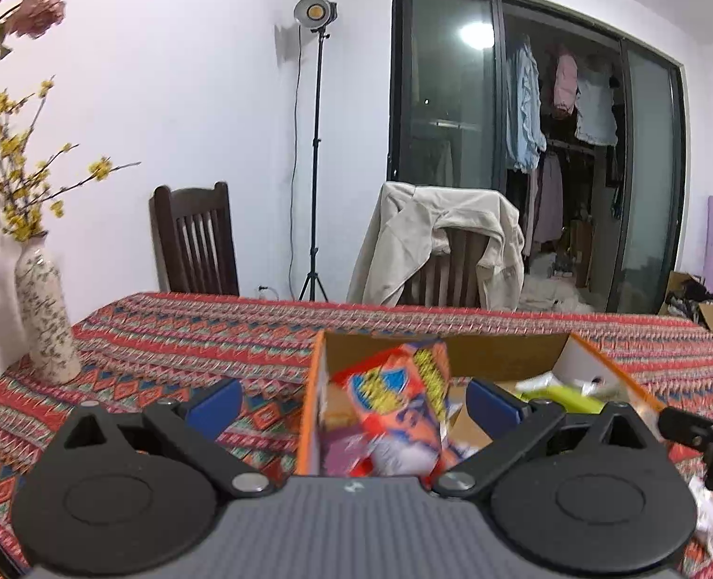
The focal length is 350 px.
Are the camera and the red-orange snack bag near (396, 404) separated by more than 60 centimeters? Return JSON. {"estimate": false}
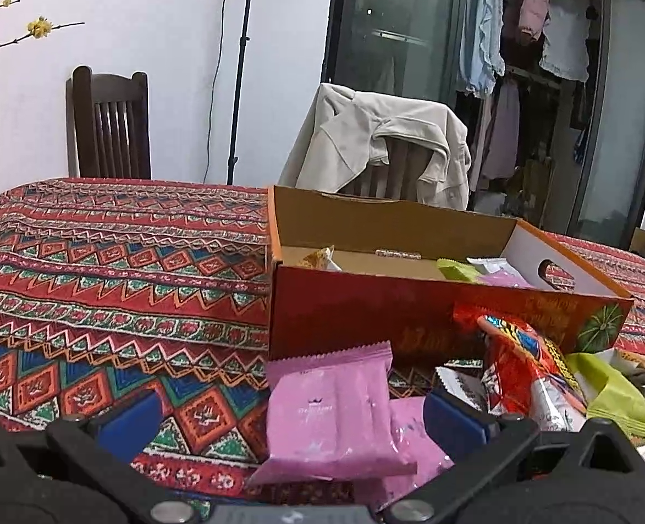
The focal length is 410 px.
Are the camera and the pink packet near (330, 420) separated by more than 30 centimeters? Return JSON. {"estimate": false}
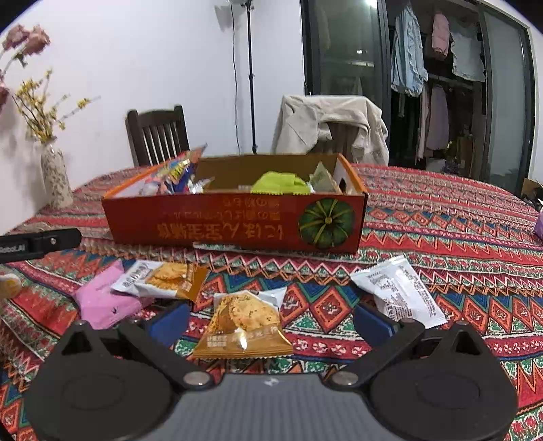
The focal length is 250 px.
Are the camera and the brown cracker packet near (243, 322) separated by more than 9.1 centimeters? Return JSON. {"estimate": true}
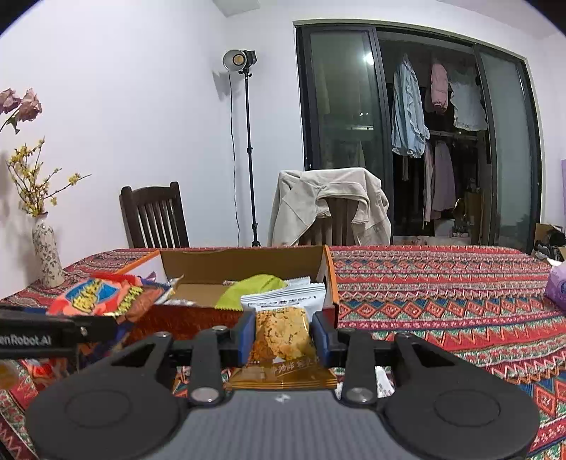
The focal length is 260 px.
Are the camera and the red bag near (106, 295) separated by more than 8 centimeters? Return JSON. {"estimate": true}
